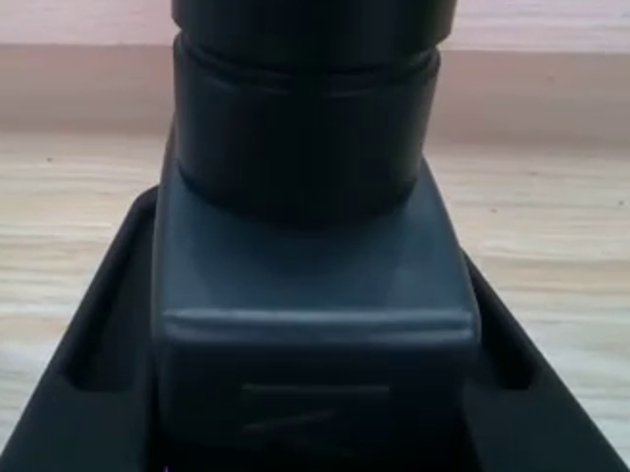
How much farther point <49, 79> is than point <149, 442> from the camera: twelve inches.
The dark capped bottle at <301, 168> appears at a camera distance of three inches.
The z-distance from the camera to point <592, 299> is nine inches.
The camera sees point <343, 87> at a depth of three inches.
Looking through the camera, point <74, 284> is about nine inches away.
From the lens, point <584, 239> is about ten inches away.
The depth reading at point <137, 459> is three inches.
